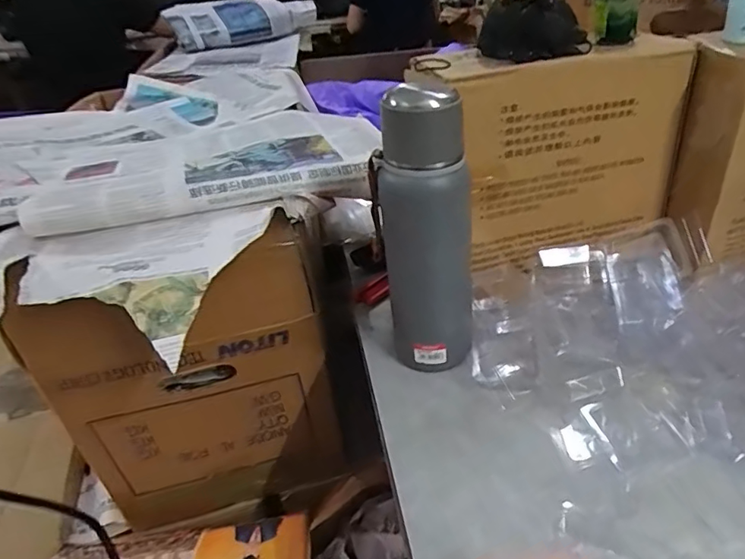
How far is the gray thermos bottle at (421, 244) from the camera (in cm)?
48.7
